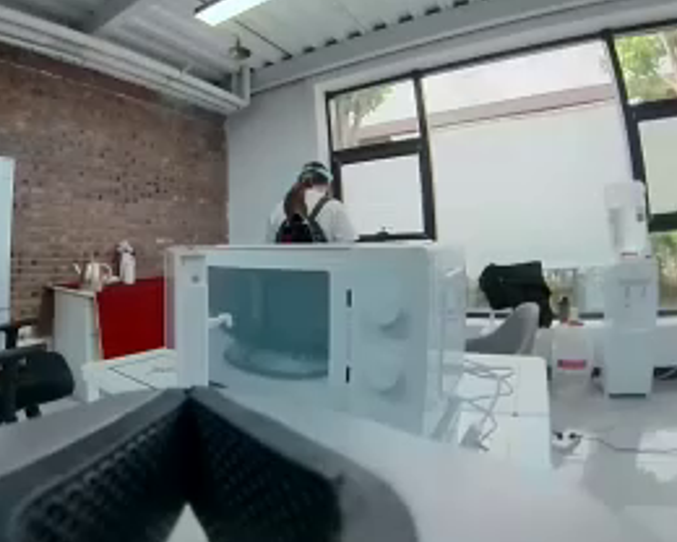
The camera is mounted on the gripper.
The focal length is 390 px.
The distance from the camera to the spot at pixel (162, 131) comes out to 3.1 m.
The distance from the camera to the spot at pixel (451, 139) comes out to 3.4 m.
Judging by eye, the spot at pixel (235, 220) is 4.0 m from the camera.
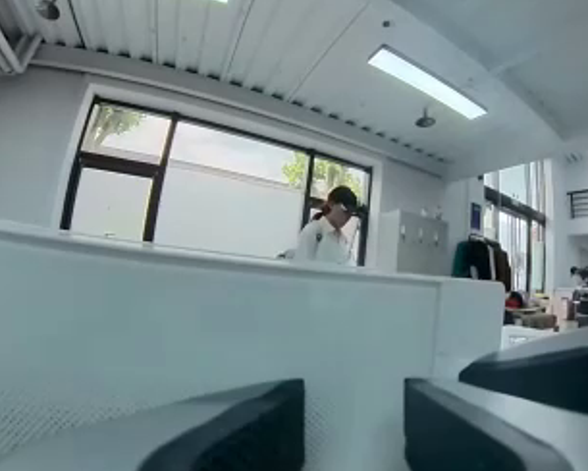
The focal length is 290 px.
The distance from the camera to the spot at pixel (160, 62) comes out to 2.7 m.
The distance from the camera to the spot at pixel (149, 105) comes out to 2.9 m.
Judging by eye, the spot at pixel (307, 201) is 3.5 m from the camera.
